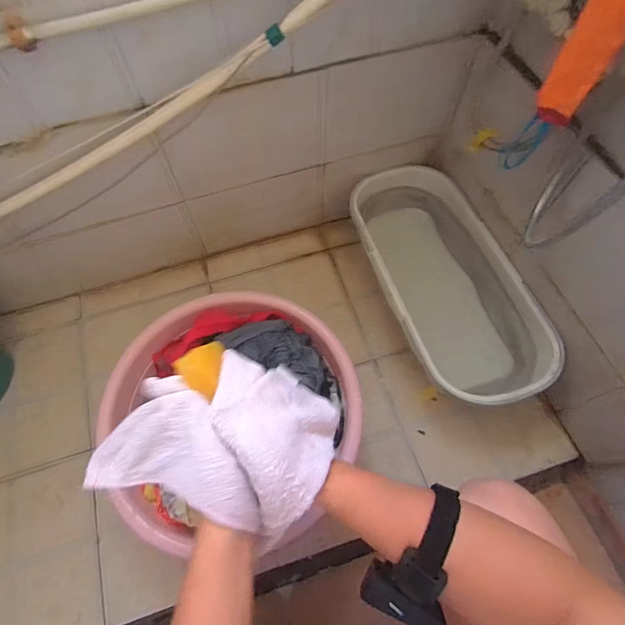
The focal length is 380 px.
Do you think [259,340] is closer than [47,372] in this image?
Yes

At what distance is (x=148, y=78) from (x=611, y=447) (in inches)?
37.63

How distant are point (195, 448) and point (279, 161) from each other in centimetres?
63.1

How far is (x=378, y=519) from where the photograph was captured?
31.8cm

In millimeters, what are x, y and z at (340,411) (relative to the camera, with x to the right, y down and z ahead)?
(45, 164, 636)

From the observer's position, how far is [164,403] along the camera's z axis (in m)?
0.34

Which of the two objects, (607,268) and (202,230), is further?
(202,230)

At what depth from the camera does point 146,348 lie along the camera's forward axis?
650 mm

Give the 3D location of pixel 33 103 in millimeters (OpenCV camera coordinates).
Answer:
(-398, -298, 537)

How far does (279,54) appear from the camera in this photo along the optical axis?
601 mm

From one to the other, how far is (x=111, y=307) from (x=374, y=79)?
720 millimetres

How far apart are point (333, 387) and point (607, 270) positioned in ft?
1.47

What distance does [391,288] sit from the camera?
0.74m

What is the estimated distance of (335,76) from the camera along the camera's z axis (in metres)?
0.66

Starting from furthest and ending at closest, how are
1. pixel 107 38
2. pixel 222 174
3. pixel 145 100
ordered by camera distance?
pixel 222 174 > pixel 145 100 > pixel 107 38

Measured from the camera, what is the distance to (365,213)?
0.89 m

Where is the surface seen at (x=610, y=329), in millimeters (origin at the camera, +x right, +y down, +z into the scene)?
(457, 27, 604)

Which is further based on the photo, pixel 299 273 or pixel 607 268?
pixel 299 273

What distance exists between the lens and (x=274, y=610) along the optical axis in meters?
0.68

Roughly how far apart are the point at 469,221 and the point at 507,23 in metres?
0.34

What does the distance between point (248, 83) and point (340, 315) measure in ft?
1.55

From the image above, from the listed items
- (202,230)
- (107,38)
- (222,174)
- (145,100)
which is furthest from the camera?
(202,230)

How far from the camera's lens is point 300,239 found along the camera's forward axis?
0.95 metres
